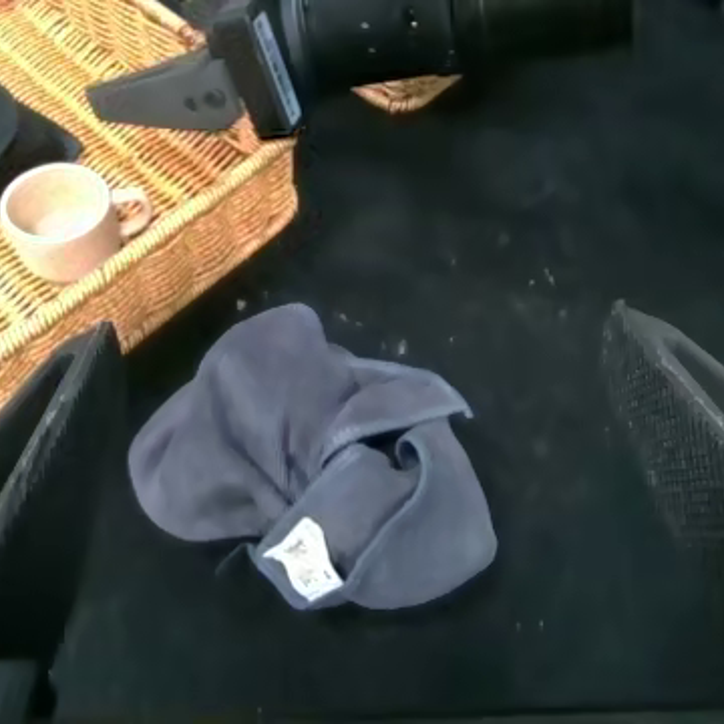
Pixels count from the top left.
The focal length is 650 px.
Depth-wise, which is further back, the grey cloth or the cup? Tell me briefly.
It would be the cup.
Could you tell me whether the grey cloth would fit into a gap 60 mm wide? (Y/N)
N
